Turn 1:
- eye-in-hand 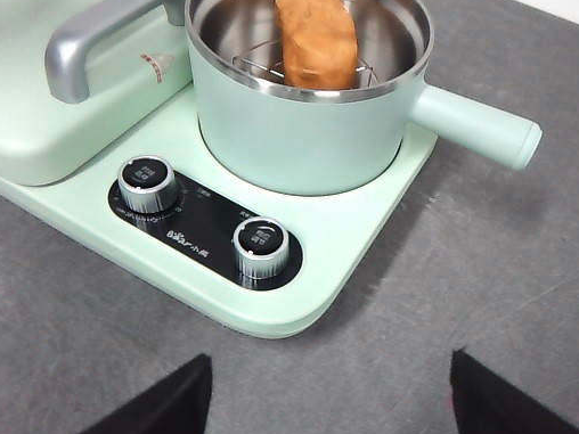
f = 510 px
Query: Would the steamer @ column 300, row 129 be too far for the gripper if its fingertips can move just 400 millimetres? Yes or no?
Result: No
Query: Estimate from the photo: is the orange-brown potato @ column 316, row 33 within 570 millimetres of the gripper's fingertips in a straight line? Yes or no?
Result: Yes
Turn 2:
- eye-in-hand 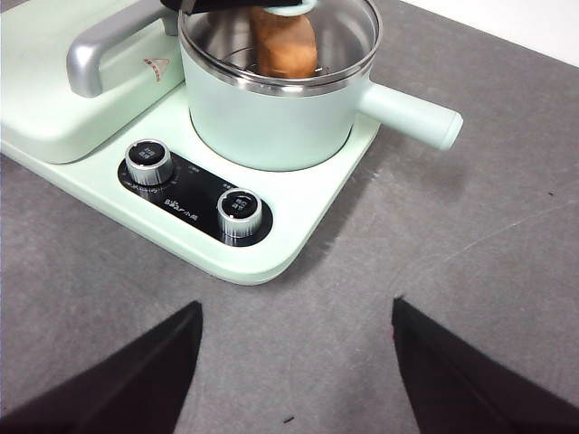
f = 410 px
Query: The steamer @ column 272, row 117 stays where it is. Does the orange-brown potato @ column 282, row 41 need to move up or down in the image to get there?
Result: Down
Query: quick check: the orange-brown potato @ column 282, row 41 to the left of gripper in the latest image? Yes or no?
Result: Yes
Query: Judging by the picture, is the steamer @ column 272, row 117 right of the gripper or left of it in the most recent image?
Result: Left
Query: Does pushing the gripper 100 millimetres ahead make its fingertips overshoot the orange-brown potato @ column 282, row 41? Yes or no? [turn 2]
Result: No
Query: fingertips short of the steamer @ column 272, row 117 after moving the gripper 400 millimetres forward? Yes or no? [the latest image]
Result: No
